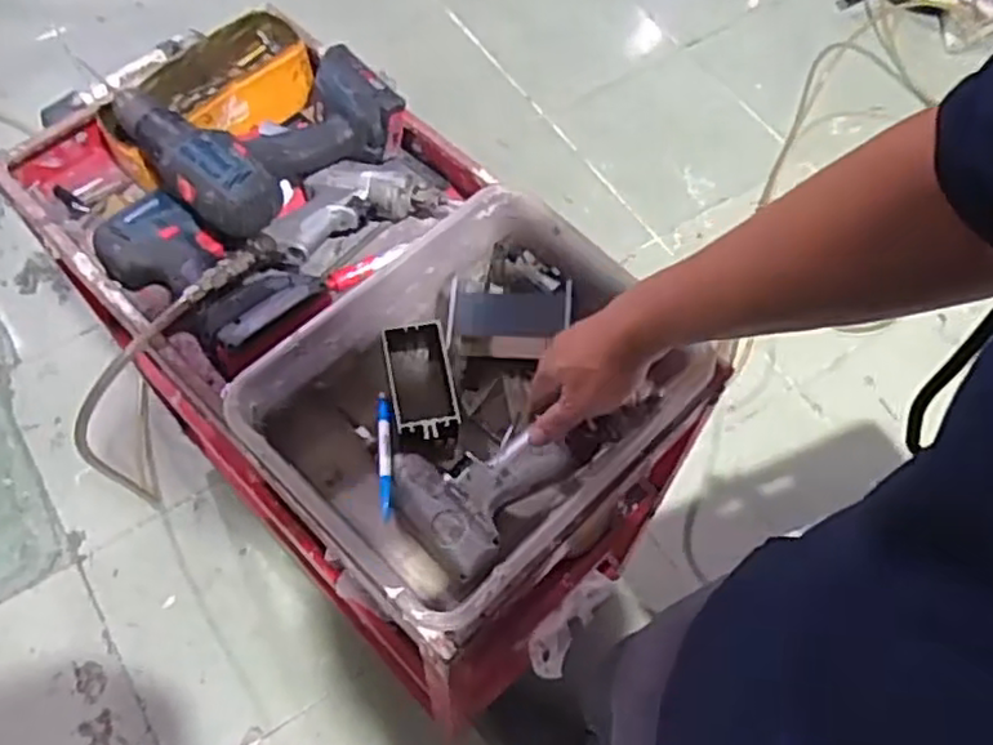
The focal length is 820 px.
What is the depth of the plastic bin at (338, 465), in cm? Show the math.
Endpoints: (324, 541), (612, 263)
Real size: about 34.8 cm
Apparent size = sqrt((612 - 324)^2 + (541 - 263)^2) = 400 px
Depth = focal length * real size / apparent size = 820 * 34.8 / 400 = 71.3 cm
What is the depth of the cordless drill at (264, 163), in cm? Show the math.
Endpoints: (145, 162), (405, 105)
Real size: about 26.1 cm
Apparent size = sqrt((405 - 145)^2 + (162 - 105)^2) = 266 px
Depth = focal length * real size / apparent size = 820 * 26.1 / 266 = 80.5 cm
